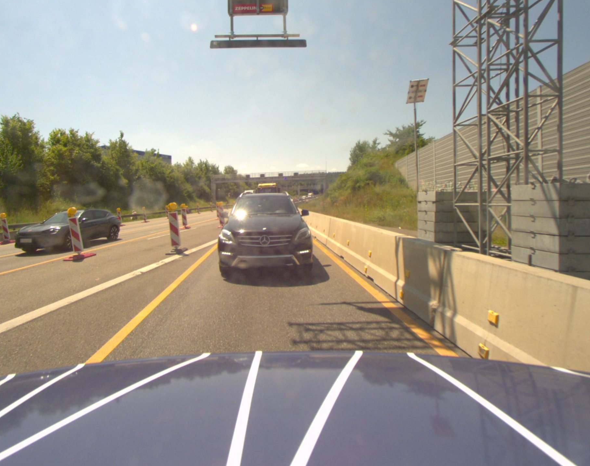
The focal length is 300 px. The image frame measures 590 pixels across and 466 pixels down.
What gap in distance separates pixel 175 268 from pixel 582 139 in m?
14.6

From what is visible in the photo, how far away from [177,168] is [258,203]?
2759 inches

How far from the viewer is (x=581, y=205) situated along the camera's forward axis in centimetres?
433

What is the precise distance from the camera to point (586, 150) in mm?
11526

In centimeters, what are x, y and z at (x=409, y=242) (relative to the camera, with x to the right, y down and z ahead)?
(397, 28, 1126)

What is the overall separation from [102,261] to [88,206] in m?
29.7

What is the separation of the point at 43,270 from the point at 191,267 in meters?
4.20

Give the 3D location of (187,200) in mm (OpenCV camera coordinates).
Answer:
(-22242, -6573, 57708)

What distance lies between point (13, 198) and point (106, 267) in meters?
27.4

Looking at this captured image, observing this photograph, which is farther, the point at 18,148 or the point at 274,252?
the point at 18,148

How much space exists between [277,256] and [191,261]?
3773mm

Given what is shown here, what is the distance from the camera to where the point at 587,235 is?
438 centimetres

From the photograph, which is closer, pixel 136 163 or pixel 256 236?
pixel 256 236

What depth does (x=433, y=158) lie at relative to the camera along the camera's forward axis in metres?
25.8

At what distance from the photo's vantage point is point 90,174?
3481 centimetres

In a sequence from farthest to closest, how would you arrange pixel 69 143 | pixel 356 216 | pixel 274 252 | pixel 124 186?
pixel 124 186
pixel 69 143
pixel 356 216
pixel 274 252

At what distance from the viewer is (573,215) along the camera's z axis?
4.31 metres

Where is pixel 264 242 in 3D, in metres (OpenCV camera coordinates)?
(-0.59, 0.16, 5.37)

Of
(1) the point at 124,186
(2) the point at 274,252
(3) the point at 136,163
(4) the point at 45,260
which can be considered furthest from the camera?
(3) the point at 136,163

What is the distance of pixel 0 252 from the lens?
11.0 metres

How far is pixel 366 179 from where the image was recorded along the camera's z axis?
33801 mm

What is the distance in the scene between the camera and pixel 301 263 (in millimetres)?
6188

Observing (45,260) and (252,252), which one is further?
(45,260)
